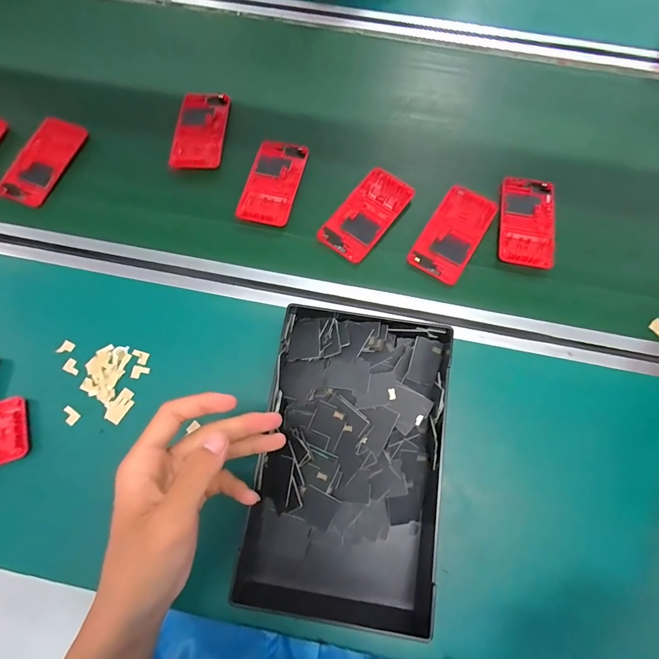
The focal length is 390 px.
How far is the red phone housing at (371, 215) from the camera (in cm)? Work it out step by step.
Edge pixels: (396, 177), (335, 252)
Actual span ≈ 11.5 cm
Span in pixels = sqrt((396 - 335)^2 + (252 - 177)^2) = 97 px
Distance = focal length * actual span / span in pixels = 390 * 11.5 / 97 = 46.2 cm
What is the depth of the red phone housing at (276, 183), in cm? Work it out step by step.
Edge pixels: (286, 143), (260, 224)
Actual span ≈ 10.5 cm
Span in pixels = sqrt((286 - 260)^2 + (224 - 143)^2) = 85 px
Distance = focal length * actual span / span in pixels = 390 * 10.5 / 85 = 48.2 cm
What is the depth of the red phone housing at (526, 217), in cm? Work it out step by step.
Edge pixels: (529, 179), (525, 267)
Actual span ≈ 10.5 cm
Span in pixels = sqrt((529 - 525)^2 + (267 - 179)^2) = 88 px
Distance = focal length * actual span / span in pixels = 390 * 10.5 / 88 = 46.5 cm
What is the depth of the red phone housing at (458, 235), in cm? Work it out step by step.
Edge pixels: (476, 192), (428, 274)
Actual span ≈ 11.1 cm
Span in pixels = sqrt((476 - 428)^2 + (274 - 192)^2) = 95 px
Distance = focal length * actual span / span in pixels = 390 * 11.1 / 95 = 45.6 cm
